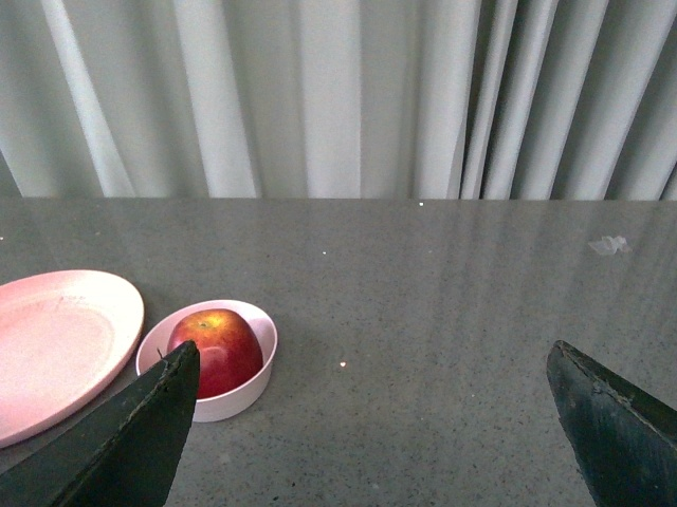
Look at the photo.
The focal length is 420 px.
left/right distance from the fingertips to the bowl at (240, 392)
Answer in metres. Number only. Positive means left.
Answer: +0.087
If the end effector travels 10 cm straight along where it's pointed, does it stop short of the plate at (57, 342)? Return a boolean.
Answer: True
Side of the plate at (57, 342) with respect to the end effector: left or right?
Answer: left
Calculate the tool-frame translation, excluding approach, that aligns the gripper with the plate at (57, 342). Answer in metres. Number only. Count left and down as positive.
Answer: [+0.299, +0.221]
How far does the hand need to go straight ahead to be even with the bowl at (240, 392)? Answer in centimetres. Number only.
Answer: 16.1
